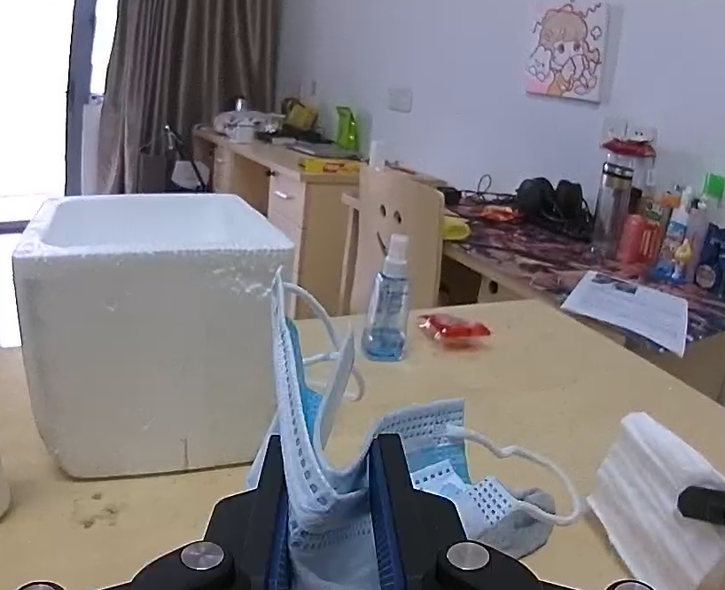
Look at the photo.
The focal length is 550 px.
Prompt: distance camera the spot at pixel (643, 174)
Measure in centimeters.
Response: 121.2 centimeters

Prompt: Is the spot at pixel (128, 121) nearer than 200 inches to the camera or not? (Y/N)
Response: Y

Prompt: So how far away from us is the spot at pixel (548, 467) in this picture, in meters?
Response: 0.417 meters

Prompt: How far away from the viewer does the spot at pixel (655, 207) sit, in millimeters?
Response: 1157 millimeters

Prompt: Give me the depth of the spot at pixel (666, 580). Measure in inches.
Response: 10.3 inches

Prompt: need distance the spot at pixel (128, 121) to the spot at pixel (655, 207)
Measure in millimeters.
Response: 3087 millimeters

